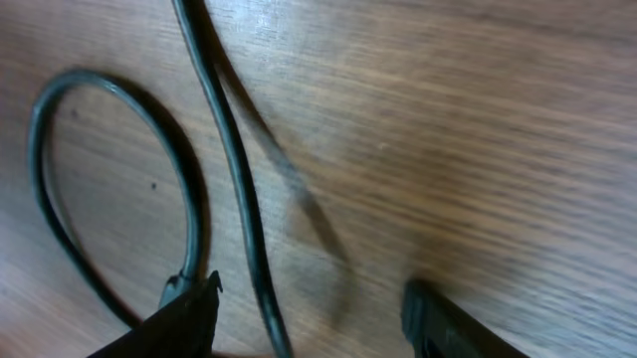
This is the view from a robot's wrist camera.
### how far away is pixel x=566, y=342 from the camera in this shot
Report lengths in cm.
8.5 cm.

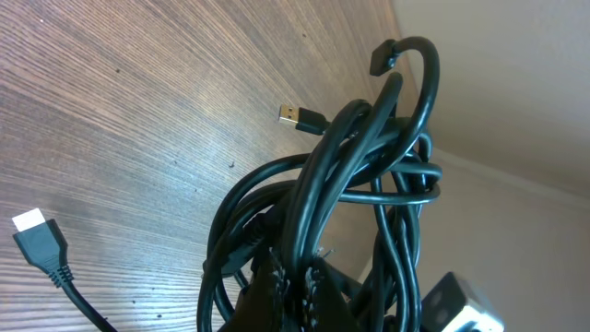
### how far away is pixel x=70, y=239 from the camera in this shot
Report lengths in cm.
26.5 cm.

